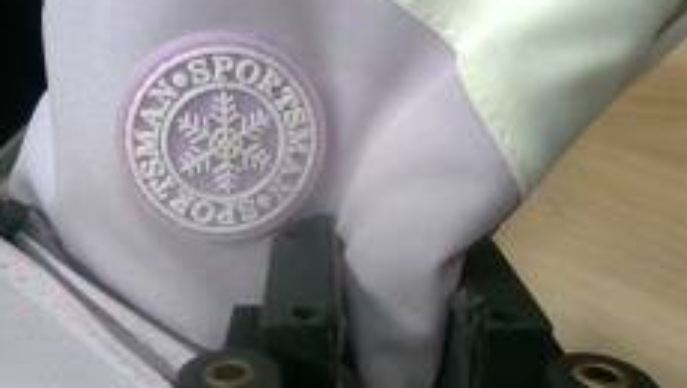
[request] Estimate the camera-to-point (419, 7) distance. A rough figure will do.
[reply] Approximately 8 cm
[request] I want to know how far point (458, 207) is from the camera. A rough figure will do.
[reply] Approximately 8 cm
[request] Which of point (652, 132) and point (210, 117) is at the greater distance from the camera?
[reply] Point (652, 132)
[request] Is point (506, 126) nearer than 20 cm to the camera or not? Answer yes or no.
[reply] Yes
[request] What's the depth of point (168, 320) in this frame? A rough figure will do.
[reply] Approximately 9 cm
